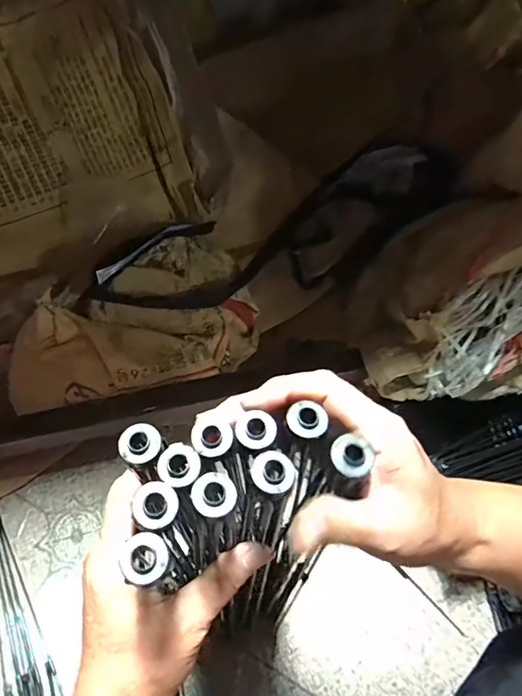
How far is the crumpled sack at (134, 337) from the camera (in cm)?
67.6
